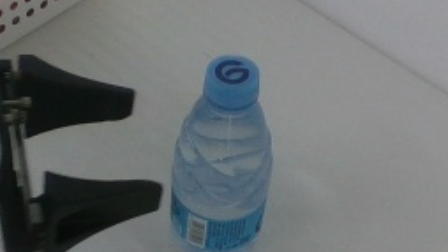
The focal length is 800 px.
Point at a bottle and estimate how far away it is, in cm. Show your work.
Pixel: (224, 154)
Opposite edges: (175, 158), (270, 158)
Size in the image = 270 - 175 = 95 px
Actual size ≈ 6.0 cm
Depth = focal length · actual size / size in the image = 800 · 6.0 / 95 = 50.5 cm
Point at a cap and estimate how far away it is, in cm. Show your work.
Pixel: (231, 83)
Opposite edges: (205, 81), (258, 81)
Size in the image = 258 - 205 = 53 px
Actual size ≈ 3.0 cm
Depth = focal length · actual size / size in the image = 800 · 3.0 / 53 = 45.3 cm
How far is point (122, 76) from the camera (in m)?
0.676
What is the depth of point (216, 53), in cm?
69.6
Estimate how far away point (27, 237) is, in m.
0.412
